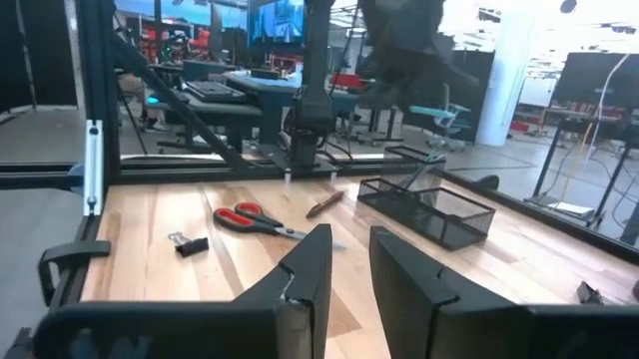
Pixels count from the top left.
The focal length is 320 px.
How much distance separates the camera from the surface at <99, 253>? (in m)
about 0.349m

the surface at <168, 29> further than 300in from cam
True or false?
false

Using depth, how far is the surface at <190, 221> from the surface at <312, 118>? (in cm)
about 30.5cm

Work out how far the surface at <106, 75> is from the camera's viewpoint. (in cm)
about 47.5cm

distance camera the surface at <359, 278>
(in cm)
about 37.5cm

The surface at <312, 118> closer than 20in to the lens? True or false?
false

